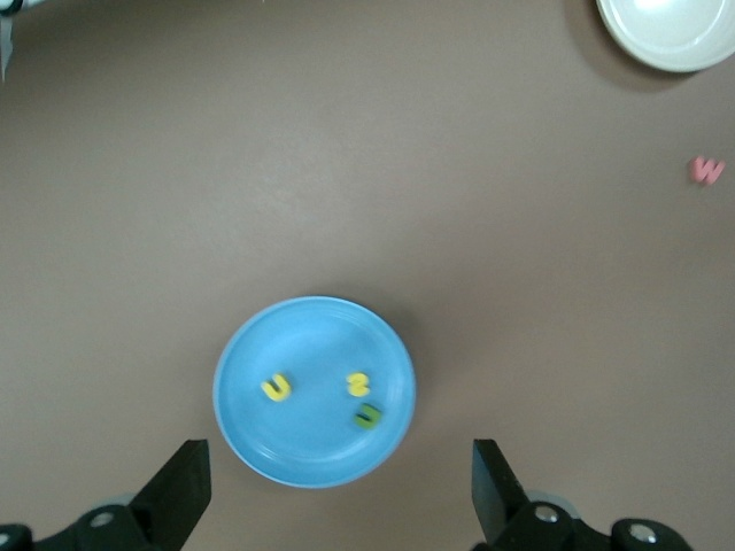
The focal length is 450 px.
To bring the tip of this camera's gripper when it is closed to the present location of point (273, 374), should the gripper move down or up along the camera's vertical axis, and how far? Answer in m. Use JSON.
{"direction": "down", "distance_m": 0.034}

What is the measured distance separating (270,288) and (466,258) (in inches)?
8.18

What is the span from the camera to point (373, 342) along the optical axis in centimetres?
46.4

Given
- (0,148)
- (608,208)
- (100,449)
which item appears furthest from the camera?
(608,208)

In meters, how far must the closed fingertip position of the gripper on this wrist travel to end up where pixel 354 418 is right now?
0.314

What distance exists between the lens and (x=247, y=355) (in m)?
0.447

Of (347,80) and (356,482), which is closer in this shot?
(347,80)

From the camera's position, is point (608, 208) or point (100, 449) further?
point (608, 208)

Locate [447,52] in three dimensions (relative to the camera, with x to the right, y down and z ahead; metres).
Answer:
(0.078, -0.233, 0.452)

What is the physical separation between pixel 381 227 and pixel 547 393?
265 mm

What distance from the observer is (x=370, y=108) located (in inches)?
17.62

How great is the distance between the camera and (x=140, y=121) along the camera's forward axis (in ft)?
1.387

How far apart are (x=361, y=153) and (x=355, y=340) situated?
0.192m

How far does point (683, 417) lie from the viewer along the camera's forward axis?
0.525m

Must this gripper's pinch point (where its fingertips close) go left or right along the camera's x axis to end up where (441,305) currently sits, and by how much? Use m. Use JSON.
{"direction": "right", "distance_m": 0.086}

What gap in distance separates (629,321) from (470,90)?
0.315 metres

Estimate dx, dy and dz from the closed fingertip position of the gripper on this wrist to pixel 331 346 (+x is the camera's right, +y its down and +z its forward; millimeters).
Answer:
(-31, 5, 296)

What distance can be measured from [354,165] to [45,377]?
0.370m

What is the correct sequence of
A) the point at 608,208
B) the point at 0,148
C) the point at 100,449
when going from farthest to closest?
the point at 608,208 > the point at 100,449 > the point at 0,148

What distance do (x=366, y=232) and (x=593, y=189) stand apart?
0.833ft

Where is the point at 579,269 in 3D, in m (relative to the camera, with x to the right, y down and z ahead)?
(0.231, -0.013, 0.491)

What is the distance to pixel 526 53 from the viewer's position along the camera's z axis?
0.462 meters

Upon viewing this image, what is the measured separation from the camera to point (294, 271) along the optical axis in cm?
45.4

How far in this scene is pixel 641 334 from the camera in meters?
0.508

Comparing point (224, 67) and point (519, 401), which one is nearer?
point (224, 67)

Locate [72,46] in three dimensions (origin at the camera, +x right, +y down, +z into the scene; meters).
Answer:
(-0.277, -0.218, 0.410)

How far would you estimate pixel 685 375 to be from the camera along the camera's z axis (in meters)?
0.520
